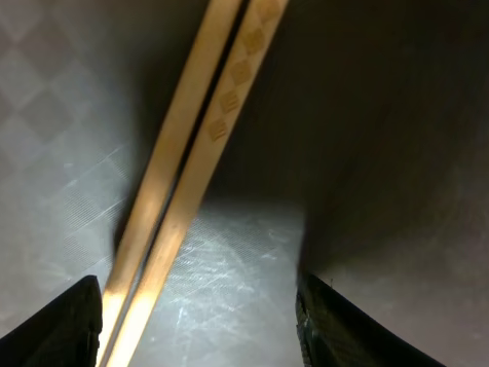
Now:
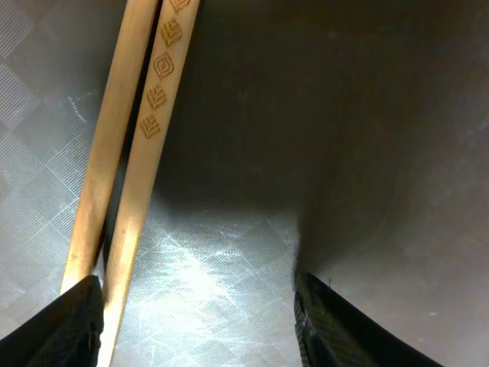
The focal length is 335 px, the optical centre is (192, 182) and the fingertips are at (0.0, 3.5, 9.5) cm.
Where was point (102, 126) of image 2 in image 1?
[170, 126]
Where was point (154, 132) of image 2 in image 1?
[220, 135]
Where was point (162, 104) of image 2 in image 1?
[234, 109]
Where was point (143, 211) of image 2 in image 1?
[192, 210]
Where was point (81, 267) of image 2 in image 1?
[132, 258]
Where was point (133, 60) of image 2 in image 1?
[208, 64]
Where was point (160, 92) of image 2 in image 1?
[234, 97]
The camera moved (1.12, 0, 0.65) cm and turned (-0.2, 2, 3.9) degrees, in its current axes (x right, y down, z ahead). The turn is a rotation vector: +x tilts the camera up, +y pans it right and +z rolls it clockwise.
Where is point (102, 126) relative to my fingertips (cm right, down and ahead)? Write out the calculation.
Same point in image 1: (170, 126)
Lens distortion: small
Without the rotation = (170, 126) rotated by (0.2, -2, -3.9) degrees = (154, 127)
Disparity in x = 154 - 102 = 52 px
Pixels from centre = 154 - 192 = -38 px
Depth = (focal length * move right - pixels from centre * move ahead) / disparity = (335 * 1.12 - (-38) * 0.65) / 52 = (375.2 - (-24.7)) / 52 = 399.9 / 52 = 7.7 cm
Right of the camera = (x - centre x) * depth / focal length = (102 - 192) * 7.7 / 335 = -2.1 cm
Down from the camera = (y - centre y) * depth / focal length = (126 - 182) * 7.7 / 335 = -1.3 cm
Offset = (right, down, depth) - fingertips = (-2.1, -1.3, 7.7) - (0.0, 3.5, 9.5) = (-2.1, -4.8, -1.8) cm
Between the fingers? no
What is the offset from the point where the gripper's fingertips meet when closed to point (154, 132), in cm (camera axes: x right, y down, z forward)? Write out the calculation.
Same point in image 1: (220, 135)
Lens distortion: small
Without the rotation = (220, 135) rotated by (0.2, -2, -3.9) degrees = (205, 133)
Disparity in x = 205 - 154 = 51 px
Pixels from centre = 205 - 192 = 13 px
Depth = (focal length * move right - pixels from centre * move ahead) / disparity = (335 * 1.12 - 13 * 0.65) / 51 = (375.2 - 8.45) / 51 = 366.75 / 51 = 7.2 cm
Right of the camera = (x - centre x) * depth / focal length = (154 - 192) * 7.2 / 335 = -0.8 cm
Down from the camera = (y - centre y) * depth / focal length = (132 - 182) * 7.2 / 335 = -1.1 cm
Offset = (right, down, depth) - fingertips = (-0.8, -1.1, 7.2) - (0.0, 3.5, 9.5) = (-0.8, -4.6, -2.3) cm
Between the fingers? no
